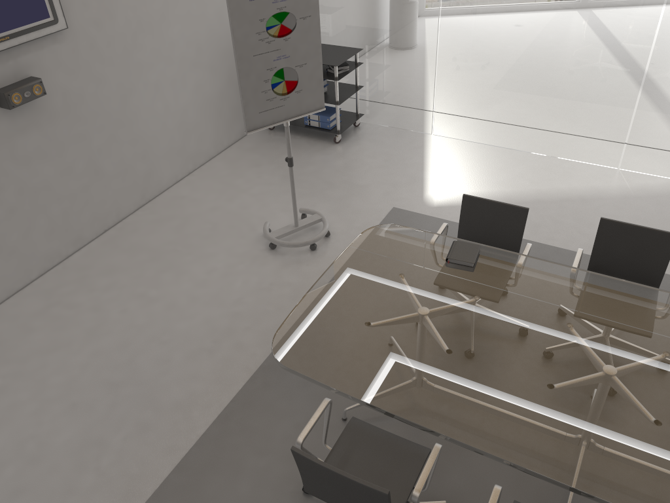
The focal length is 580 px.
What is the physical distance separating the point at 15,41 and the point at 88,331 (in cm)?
200

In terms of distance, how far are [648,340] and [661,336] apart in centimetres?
7

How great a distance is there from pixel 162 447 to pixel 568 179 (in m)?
4.19

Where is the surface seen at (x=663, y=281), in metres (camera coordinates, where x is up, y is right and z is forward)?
(-0.22, 2.37, 4.19)

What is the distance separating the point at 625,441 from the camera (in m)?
2.33

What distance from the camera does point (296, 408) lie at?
3.42 metres

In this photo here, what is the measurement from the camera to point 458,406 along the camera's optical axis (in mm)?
2504

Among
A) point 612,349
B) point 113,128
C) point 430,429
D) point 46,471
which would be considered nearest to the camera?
point 430,429

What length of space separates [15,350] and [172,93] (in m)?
2.62

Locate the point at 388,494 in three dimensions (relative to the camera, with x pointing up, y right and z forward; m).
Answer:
(-0.89, 0.20, 2.12)

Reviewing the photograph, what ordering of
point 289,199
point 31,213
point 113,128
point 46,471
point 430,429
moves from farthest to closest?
point 289,199, point 113,128, point 31,213, point 46,471, point 430,429

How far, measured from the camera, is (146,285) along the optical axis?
4410mm

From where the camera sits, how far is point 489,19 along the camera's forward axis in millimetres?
5345

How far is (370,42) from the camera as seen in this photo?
605cm

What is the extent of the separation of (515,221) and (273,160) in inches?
119

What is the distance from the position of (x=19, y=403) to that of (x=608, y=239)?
12.2 feet

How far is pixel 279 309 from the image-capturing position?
13.6ft

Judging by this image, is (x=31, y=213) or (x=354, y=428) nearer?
(x=354, y=428)

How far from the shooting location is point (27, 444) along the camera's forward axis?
3306mm

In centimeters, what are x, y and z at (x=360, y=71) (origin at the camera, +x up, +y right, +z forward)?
(195, 28, 628)

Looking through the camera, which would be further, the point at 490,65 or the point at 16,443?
the point at 490,65

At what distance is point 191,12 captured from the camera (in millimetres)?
5263

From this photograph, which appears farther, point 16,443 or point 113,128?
point 113,128
